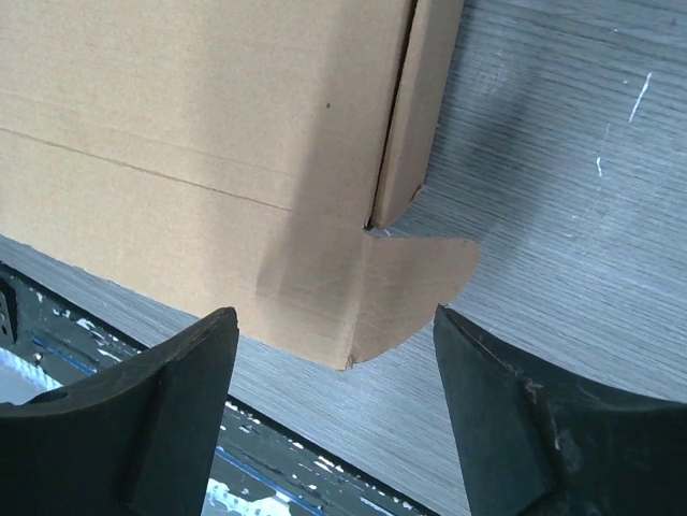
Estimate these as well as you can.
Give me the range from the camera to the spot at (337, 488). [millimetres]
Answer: 313 millimetres.
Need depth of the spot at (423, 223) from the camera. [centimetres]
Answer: About 20.4 centimetres.
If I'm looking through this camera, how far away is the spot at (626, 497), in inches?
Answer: 2.2 inches from the camera.
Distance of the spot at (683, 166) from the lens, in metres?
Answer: Maybe 0.155 metres.
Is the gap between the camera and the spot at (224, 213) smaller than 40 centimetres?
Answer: yes
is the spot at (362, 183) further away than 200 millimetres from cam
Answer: no
